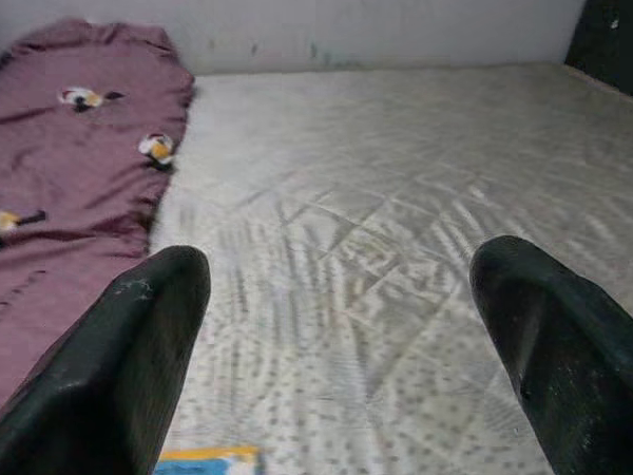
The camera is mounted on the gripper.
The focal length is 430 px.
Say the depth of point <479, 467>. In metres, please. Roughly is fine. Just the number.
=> 0.41
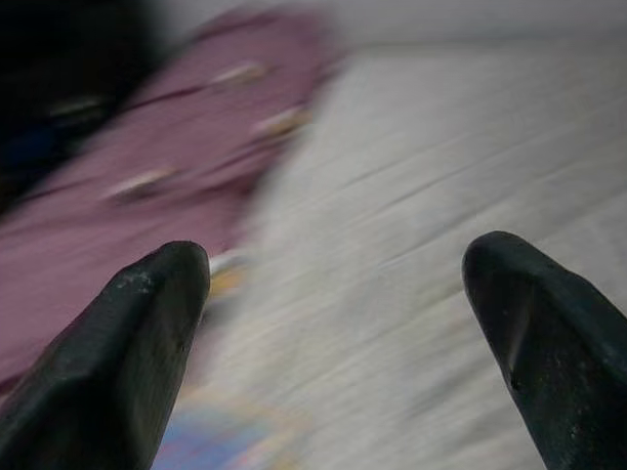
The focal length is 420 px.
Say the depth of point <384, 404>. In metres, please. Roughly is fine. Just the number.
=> 0.40
